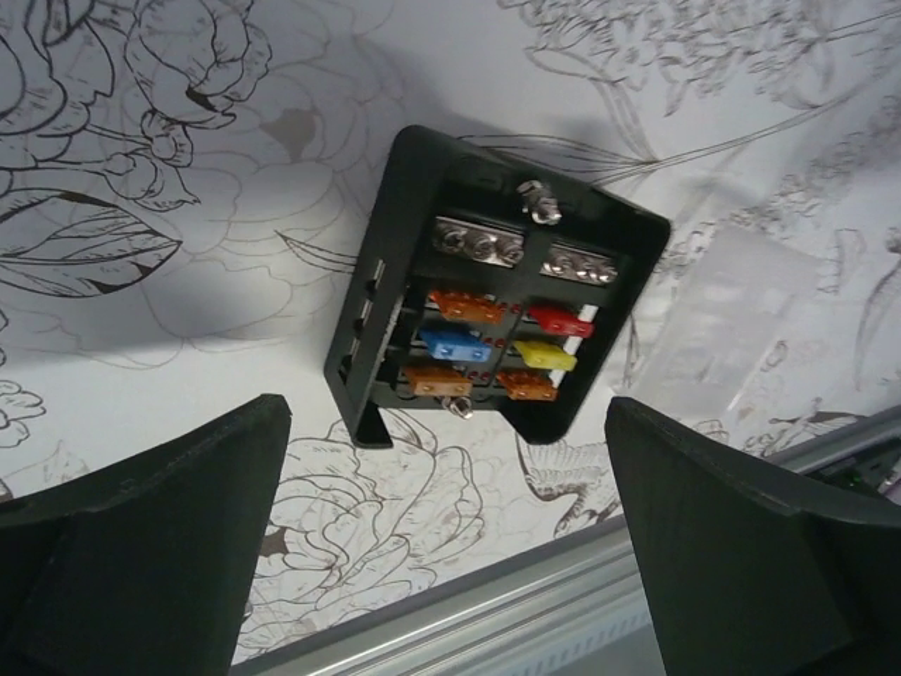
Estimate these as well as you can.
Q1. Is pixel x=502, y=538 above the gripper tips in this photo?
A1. No.

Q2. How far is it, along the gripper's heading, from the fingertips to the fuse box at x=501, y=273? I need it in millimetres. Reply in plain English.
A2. The axial distance from the jaws to the fuse box at x=501, y=273 is 35 mm.

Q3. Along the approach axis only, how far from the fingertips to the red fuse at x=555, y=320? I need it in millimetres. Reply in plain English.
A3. Ignoring sideways offset, the red fuse at x=555, y=320 is ahead of the fingertips along the tool axis by 32 mm.

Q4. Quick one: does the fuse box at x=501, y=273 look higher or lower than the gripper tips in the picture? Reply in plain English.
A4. In the picture, the fuse box at x=501, y=273 appears higher than the gripper tips.

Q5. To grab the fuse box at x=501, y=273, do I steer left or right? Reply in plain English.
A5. To line up with the fuse box at x=501, y=273, the gripper must shift right.

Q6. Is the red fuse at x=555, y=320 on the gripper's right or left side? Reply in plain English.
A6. With respect to the fingers, the red fuse at x=555, y=320 is located on the right.

